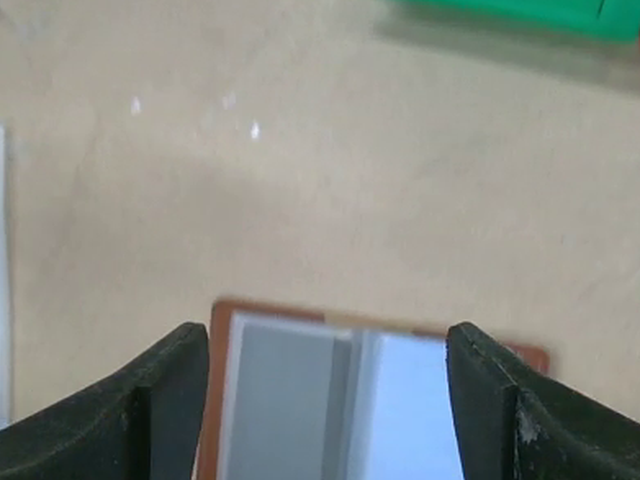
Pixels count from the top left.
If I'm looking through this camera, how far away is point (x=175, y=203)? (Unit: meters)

About 0.332 meters.

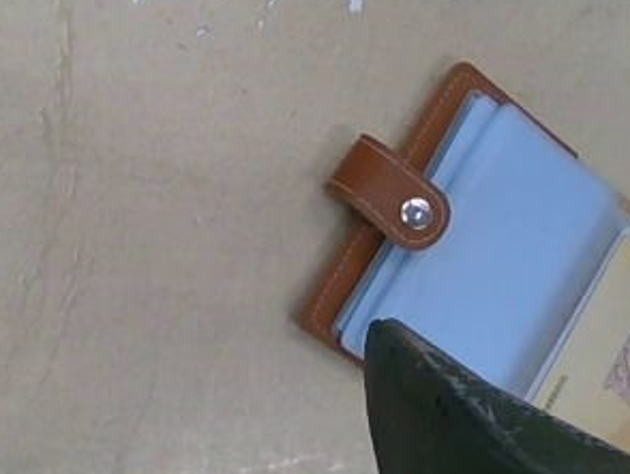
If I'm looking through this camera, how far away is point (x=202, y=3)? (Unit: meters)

About 0.253 meters.

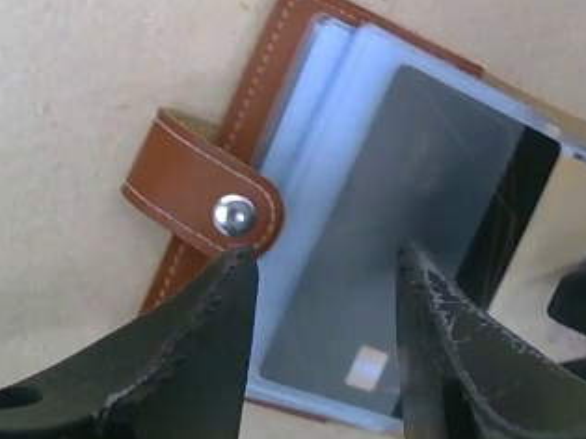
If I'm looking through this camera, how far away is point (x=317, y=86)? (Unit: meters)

About 0.172 meters.

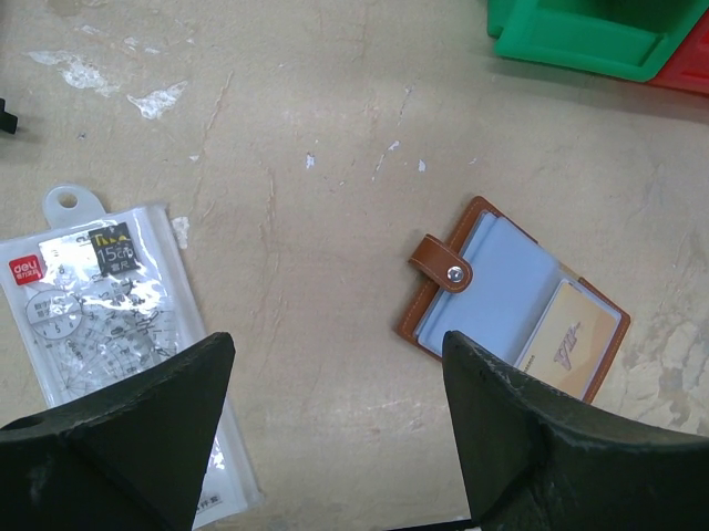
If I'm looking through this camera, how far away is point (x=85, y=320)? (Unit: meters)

About 0.215 meters.

